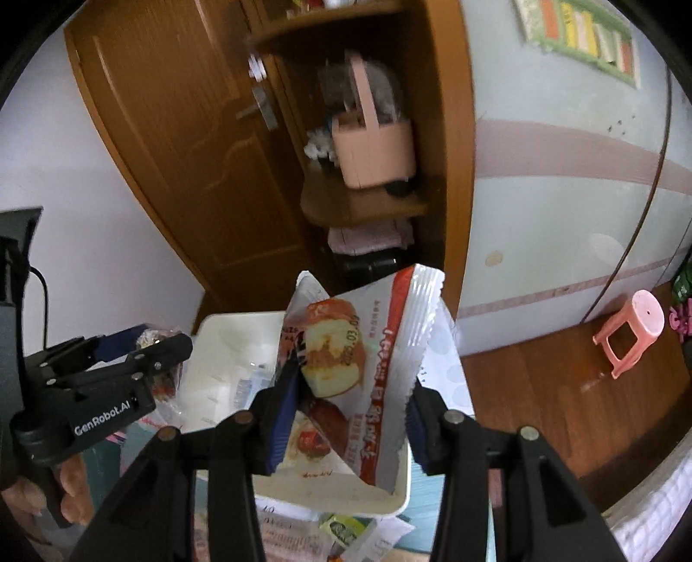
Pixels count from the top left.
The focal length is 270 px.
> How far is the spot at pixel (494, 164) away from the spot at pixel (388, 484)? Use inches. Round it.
It comes to 19 in.
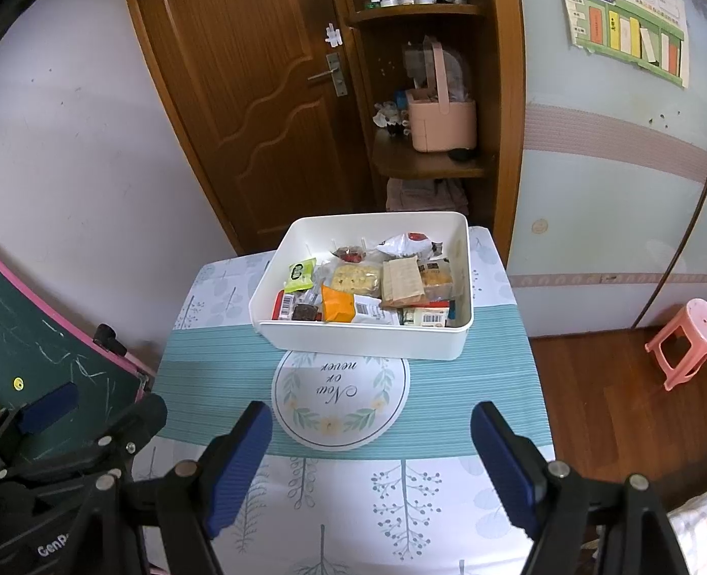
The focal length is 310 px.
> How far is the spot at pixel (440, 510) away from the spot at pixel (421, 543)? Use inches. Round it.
It comes to 2 in.
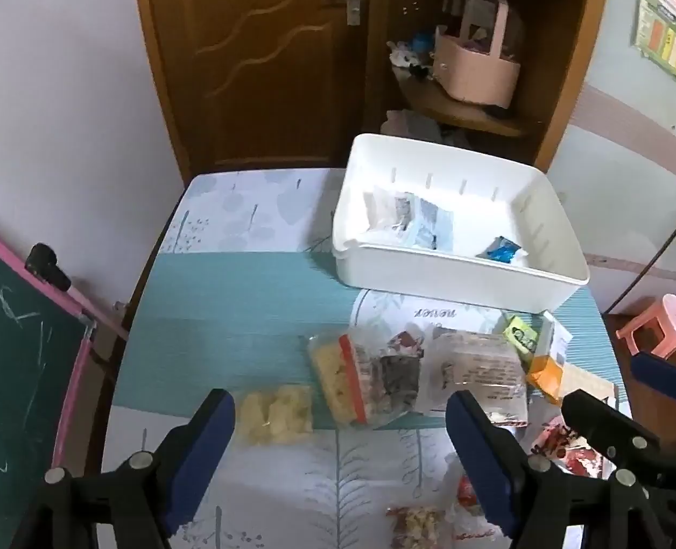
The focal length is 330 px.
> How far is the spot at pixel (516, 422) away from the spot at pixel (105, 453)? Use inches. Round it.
It comes to 16 in.
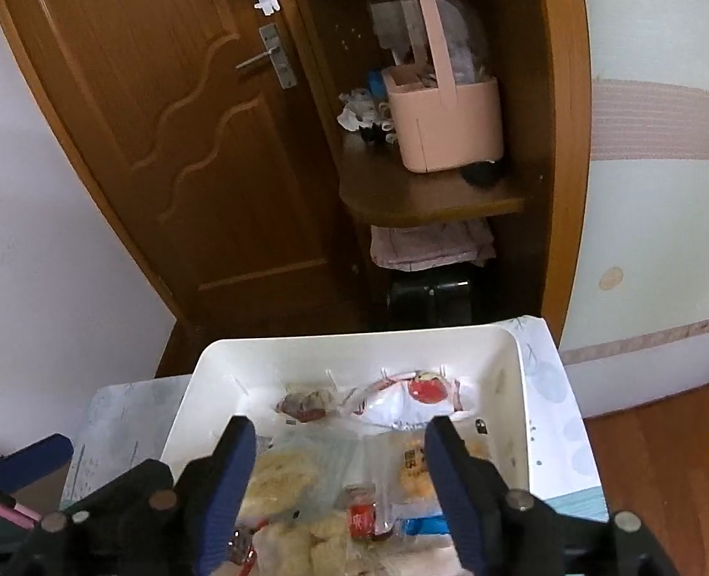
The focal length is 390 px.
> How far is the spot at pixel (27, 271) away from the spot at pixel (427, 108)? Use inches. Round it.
It comes to 43 in.
